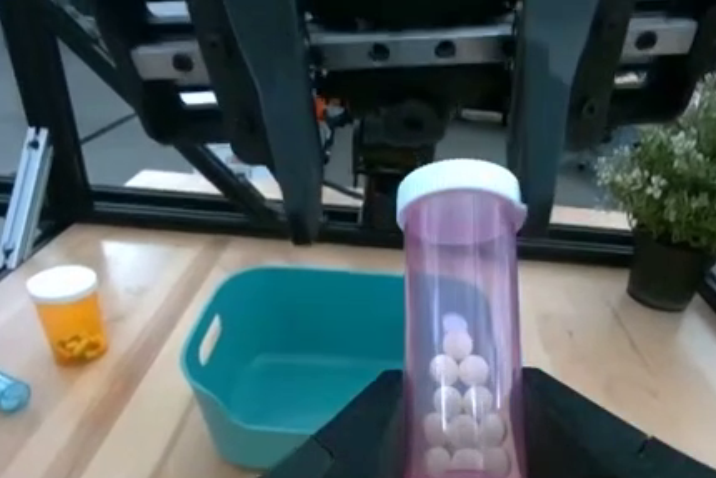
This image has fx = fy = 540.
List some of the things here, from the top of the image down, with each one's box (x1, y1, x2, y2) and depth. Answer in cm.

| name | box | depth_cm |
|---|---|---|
| orange pill bottle | [27, 265, 108, 365] | 38.6 |
| teal plastic bin | [181, 266, 405, 470] | 43.7 |

